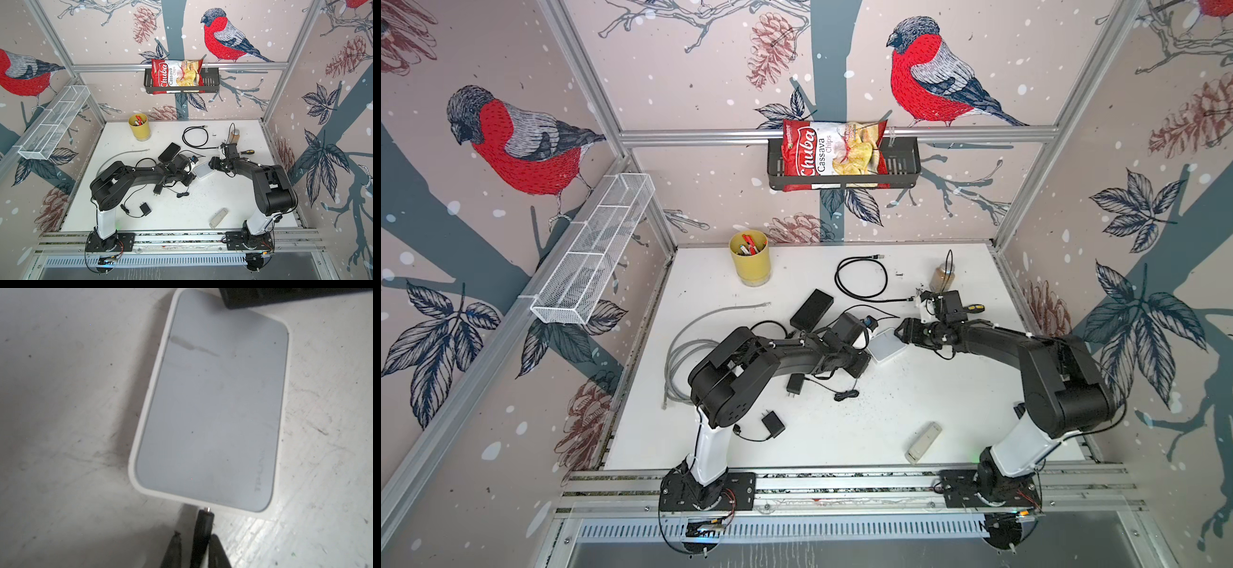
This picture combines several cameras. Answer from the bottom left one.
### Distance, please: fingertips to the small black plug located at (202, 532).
0.8 cm in a straight line.

